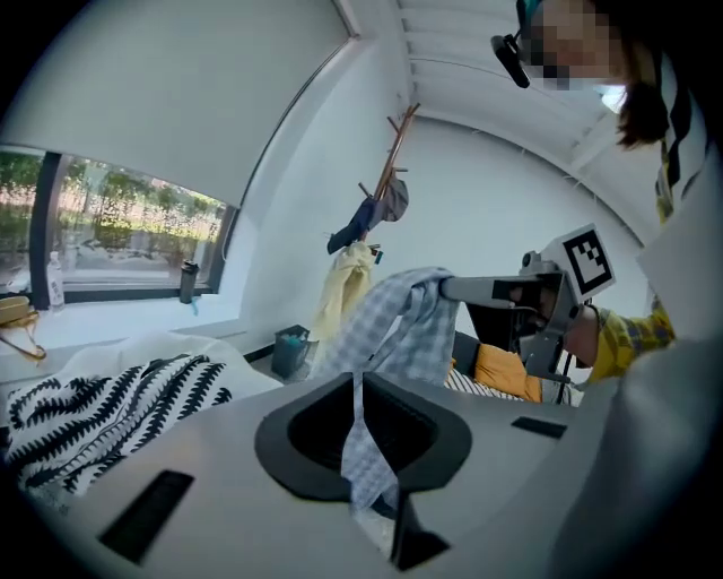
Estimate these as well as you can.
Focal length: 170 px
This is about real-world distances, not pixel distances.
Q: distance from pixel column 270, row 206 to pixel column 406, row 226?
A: roughly 1198 millimetres
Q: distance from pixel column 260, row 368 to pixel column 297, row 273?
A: roughly 684 millimetres
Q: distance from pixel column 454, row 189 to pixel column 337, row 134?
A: roughly 1180 millimetres
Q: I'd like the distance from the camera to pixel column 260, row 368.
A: roughly 982 millimetres
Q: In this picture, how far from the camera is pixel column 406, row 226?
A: roughly 1503 millimetres
